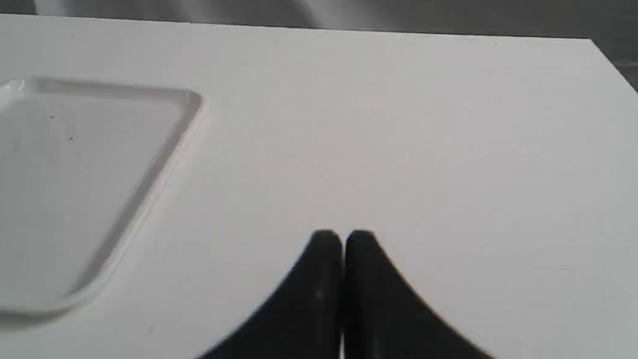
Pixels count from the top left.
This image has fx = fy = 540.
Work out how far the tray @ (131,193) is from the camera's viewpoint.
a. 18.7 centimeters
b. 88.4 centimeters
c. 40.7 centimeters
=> c.
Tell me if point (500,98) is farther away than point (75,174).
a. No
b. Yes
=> b.
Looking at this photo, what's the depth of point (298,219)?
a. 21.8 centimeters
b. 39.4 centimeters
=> b.
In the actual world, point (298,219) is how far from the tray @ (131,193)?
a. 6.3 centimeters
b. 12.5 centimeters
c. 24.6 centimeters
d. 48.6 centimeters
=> b.
